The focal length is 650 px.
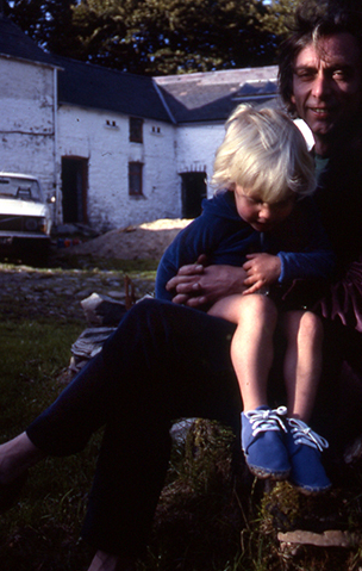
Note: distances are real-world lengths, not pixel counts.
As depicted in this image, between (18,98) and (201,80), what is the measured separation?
10.4 meters

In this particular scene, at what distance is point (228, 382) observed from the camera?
2.18 meters

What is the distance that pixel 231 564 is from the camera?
2.25 m

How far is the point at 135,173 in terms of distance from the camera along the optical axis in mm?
25816

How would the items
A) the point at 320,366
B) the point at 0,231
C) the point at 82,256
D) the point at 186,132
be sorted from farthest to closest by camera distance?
the point at 186,132 → the point at 82,256 → the point at 0,231 → the point at 320,366

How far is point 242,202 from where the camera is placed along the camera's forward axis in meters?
2.27

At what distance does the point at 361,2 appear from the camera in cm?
449

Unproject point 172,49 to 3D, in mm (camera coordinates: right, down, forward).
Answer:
(-457, -12272, 33647)

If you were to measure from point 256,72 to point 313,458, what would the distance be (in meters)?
27.8

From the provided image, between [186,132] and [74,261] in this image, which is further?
[186,132]

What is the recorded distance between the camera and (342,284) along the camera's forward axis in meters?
2.13

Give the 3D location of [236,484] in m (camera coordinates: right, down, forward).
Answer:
(0.21, 0.74, 2.44)

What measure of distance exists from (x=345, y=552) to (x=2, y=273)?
9832mm

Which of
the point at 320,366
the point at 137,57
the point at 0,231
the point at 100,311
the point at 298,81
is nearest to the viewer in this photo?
the point at 320,366

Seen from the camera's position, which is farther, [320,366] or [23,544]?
[23,544]

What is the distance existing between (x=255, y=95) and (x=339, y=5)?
81.3 feet

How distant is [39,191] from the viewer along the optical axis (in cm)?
1414

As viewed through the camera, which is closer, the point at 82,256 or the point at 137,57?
the point at 82,256

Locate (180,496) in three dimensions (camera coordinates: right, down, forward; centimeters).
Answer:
(0, 88, 275)

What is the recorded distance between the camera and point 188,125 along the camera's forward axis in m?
26.9

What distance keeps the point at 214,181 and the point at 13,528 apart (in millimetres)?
1671

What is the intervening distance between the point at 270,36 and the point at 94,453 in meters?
32.4

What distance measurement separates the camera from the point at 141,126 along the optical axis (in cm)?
2570
